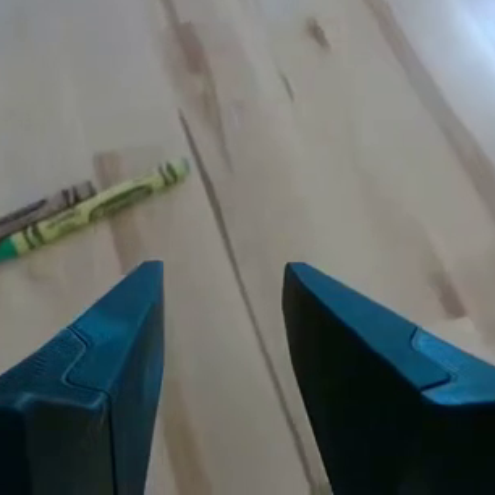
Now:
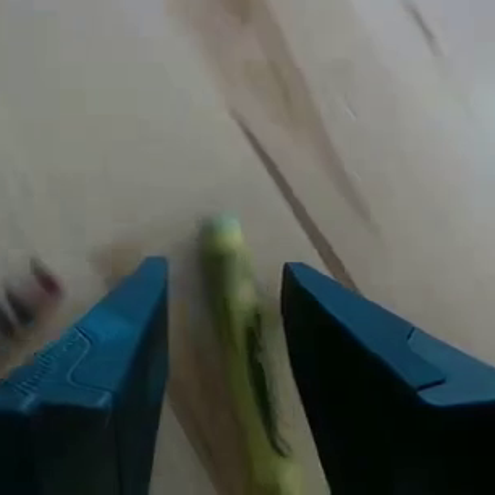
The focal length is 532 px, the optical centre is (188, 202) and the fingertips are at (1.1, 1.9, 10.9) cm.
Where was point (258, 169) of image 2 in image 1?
[185, 140]
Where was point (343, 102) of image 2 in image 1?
[235, 118]
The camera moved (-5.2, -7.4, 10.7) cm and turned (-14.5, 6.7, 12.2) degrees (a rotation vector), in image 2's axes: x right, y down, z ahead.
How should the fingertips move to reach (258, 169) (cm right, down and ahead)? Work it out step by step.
In image 1: (185, 140)
Lens distortion: small
With the camera's turn undone = (185, 140) rotated by (14.5, -6.7, -12.2) degrees = (91, 5)
Parallax in x = 91 - 258 = -167 px
Pixels from centre = 91 - 188 = -97 px
Depth = (focal length × move right - pixels from centre × move ahead) / parallax = (532 × (-5.2) - (-97) × 10.7) / (-167) = (-2766.4 - (-1037.9)) / (-167) = -1728.5 / (-167) = 10.4 cm
Right of the camera = (x - centre x) × depth / focal length = (258 - 188) × 10.4 / 532 = 1.4 cm
Down from the camera = (y - centre y) × depth / focal length = (169 - 202) × 10.4 / 532 = -0.6 cm
From the fingertips = (right, down, depth) - fingertips = (1.4, -0.6, 10.4) - (1.1, 1.9, 10.9) = (0.3, -2.5, -0.5) cm
Between the fingers? no
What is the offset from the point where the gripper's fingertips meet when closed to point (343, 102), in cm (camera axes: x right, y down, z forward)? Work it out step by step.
In image 1: (235, 118)
Lens distortion: small
With the camera's turn undone = (235, 118) rotated by (14.5, -6.7, -12.2) degrees = (139, -30)
Parallax in x = 139 - 343 = -204 px
Pixels from centre = 139 - 188 = -49 px
Depth = (focal length × move right - pixels from centre × move ahead) / parallax = (532 × (-5.2) - (-49) × 10.7) / (-204) = (-2766.4 - (-524.3)) / (-204) = -2242.1 / (-204) = 11.0 cm
Right of the camera = (x - centre x) × depth / focal length = (343 - 188) × 11.0 / 532 = 3.2 cm
Down from the camera = (y - centre y) × depth / focal length = (102 - 202) × 11.0 / 532 = -2.1 cm
From the fingertips = (right, down, depth) - fingertips = (3.2, -2.1, 11.0) - (1.1, 1.9, 10.9) = (2.1, -4.0, 0.1) cm
Between the fingers? no
